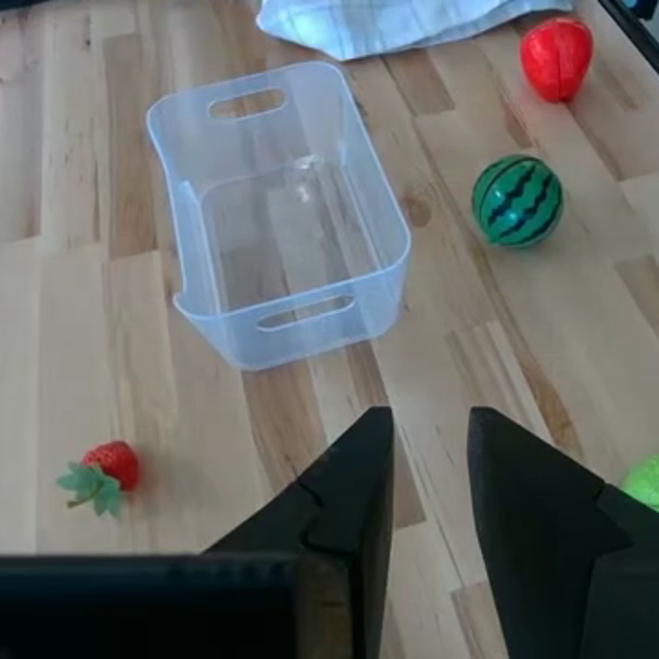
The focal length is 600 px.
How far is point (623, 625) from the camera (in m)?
0.054
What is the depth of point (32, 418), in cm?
38.4
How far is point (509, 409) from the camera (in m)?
0.372
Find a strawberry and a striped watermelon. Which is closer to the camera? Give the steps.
Strawberry: at (103, 476), depth: about 33.1 cm
Striped watermelon: at (518, 189), depth: about 39.4 cm
Compare the depths: 33.1 < 39.4
Closer to the camera: strawberry
